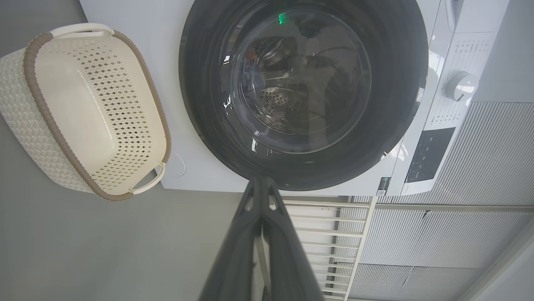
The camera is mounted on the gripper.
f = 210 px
Would the white knob at pixel 461,85 go between two walls 2 cm apart? Return a boolean.
Answer: False
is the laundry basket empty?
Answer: yes, there's nothing in it.
Please tell me the depth of the door at pixel 200,105 as seen from the camera. Reply in plain English.
Answer: The door at pixel 200,105 has a depth from the camera of 42.3 cm.
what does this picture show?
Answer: a gripper in front of a white front-loading washing machine, with an empty cream laundry basket off to the left.
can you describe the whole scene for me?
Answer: a white front-loading machine with a big round dark door fills much of the view, and its control panel is on the right side of the image. a cream basket with a brown rim and lots of holes is on the left, next to a plain grey surface. the dark gripper comes in from the bottom, near a white slatted rack and some ribbed grey panels.
